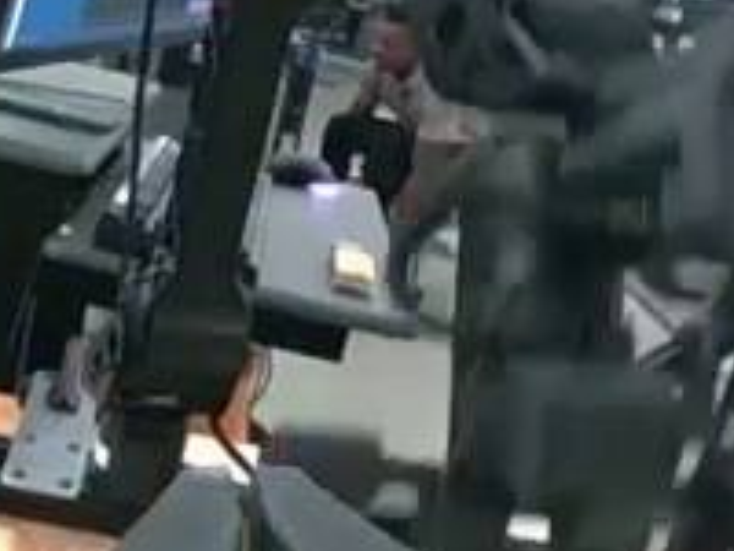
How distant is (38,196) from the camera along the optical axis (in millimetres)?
1081

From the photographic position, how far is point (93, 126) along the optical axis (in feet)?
3.945

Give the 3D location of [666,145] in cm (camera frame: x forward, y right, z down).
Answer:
(38.3, 8.7, -3.9)

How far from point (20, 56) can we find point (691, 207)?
0.707 m

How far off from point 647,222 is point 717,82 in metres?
0.046

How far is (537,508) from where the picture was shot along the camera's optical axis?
1.314ft

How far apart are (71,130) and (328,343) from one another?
331 millimetres

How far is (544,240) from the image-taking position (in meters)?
0.422

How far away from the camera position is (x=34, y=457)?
0.748 meters

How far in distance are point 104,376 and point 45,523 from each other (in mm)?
98

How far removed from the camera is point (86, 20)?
1.065m

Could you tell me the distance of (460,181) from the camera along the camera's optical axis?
44.6 centimetres

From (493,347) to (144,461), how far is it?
37.9 cm

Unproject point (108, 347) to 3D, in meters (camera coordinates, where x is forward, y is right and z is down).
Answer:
(0.748, -0.167, 0.046)

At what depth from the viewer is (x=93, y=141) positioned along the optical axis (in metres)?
1.152

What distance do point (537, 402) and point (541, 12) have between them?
137 mm

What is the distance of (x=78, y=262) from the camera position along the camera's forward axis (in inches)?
41.86

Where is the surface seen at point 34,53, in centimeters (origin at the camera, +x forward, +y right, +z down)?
(97.8, -28.1, -18.8)
